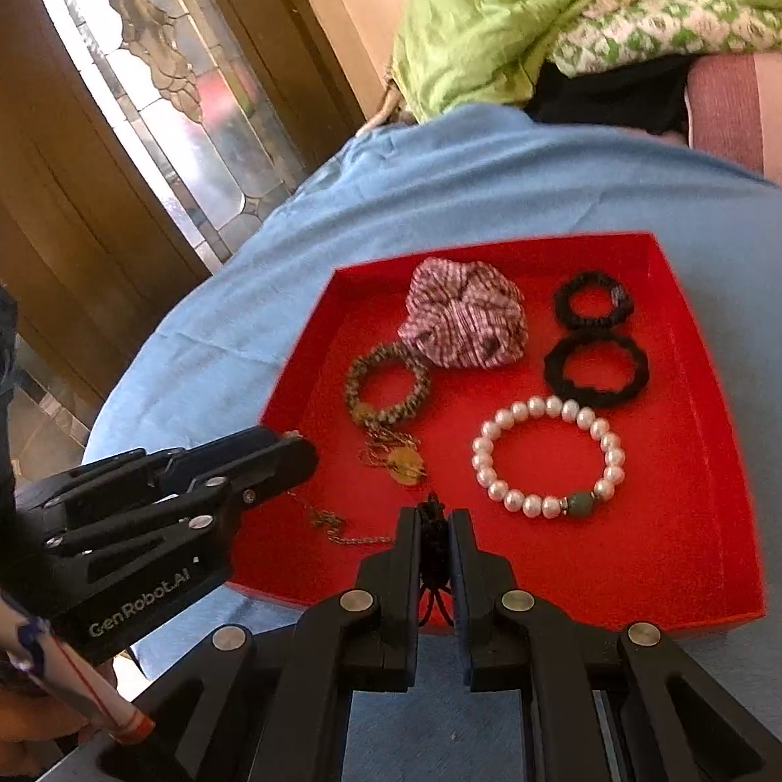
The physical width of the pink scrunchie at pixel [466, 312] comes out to 7 cm.
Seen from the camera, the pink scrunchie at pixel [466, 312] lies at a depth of 22 cm.
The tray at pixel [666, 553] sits 15 cm from the camera.
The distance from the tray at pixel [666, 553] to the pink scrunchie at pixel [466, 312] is 16 cm.
